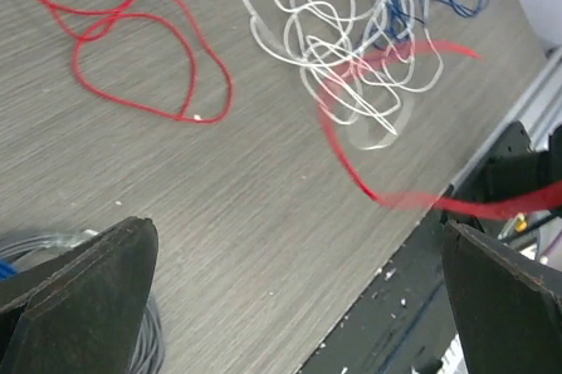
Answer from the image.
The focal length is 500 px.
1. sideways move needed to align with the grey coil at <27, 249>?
Best guess: 0.143 m left.
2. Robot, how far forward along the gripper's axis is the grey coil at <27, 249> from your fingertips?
Around 0.050 m forward.
